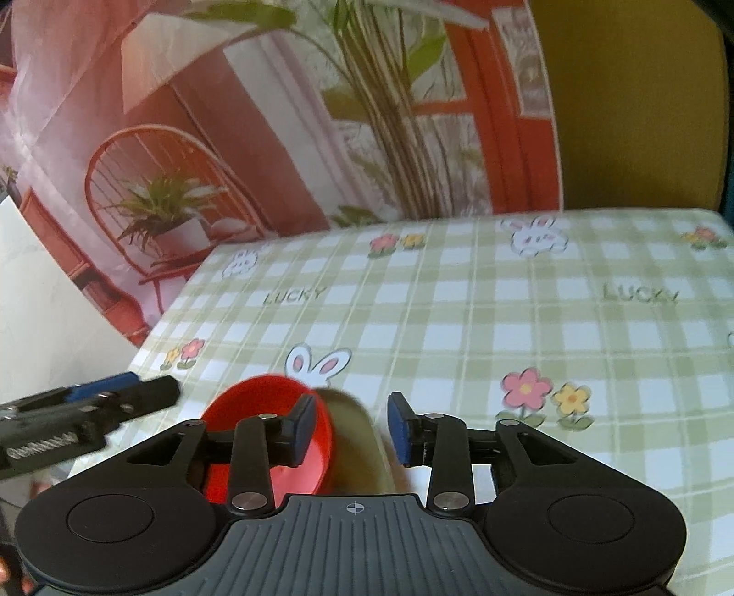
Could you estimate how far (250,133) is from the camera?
472mm

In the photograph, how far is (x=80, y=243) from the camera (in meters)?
0.71

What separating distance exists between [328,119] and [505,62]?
26.1 cm

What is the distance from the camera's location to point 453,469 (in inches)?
2.66

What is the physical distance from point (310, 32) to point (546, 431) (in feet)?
1.67

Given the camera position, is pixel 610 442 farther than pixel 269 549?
Yes

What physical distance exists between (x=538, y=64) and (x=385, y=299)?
1.186ft

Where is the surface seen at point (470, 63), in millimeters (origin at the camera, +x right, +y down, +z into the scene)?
(147, -317, 318)

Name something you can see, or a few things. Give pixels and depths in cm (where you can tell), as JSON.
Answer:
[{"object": "shallow olive-tan plate", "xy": [358, 440]}, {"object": "word LUCKY", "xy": [641, 294], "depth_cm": 25.8}, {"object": "red door", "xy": [511, 153], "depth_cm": 39.4}]

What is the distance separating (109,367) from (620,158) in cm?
158.2

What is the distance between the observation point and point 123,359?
1.11 metres

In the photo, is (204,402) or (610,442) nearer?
(610,442)

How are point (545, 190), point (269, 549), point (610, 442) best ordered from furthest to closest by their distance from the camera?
1. point (545, 190)
2. point (610, 442)
3. point (269, 549)

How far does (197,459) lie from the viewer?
7.1cm

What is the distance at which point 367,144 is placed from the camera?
0.46m

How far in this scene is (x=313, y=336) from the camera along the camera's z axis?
0.40 metres

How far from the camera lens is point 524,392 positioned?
10.01 inches

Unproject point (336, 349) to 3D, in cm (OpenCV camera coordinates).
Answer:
(-1.5, 3.0, 37.1)
